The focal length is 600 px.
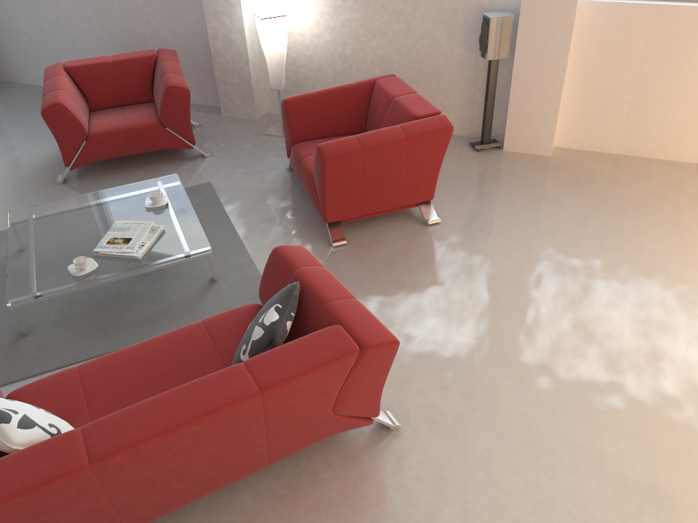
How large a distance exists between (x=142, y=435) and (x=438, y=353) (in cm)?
174

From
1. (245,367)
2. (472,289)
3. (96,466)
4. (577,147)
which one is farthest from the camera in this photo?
(577,147)

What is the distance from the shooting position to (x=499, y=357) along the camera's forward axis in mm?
3257

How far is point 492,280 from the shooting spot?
3.79 m

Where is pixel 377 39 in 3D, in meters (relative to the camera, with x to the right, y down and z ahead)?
(0.25, -1.94, 5.28)

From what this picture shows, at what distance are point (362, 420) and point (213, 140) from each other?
3.68m

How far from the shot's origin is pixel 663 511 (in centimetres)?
252

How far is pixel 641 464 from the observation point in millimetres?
2697

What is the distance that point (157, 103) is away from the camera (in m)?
5.13

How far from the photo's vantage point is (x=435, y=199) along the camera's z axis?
15.1 feet

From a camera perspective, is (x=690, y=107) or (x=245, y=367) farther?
(x=690, y=107)

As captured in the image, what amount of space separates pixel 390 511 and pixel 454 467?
1.20 feet

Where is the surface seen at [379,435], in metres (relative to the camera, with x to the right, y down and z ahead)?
(0.14, 0.83, 2.88)

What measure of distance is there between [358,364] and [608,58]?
3.64m

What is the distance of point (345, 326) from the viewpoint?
2.44 meters

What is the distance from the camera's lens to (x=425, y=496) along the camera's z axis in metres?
2.61

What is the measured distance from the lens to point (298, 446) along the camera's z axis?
2588mm

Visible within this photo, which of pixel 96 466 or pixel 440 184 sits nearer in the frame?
pixel 96 466

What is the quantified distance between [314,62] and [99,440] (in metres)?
4.38

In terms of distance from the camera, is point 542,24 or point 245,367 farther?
point 542,24

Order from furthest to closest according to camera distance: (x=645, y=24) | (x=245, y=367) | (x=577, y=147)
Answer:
(x=577, y=147)
(x=645, y=24)
(x=245, y=367)

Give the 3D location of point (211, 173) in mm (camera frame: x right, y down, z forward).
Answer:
(-1157, -738, 5091)

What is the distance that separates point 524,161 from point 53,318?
3739 millimetres
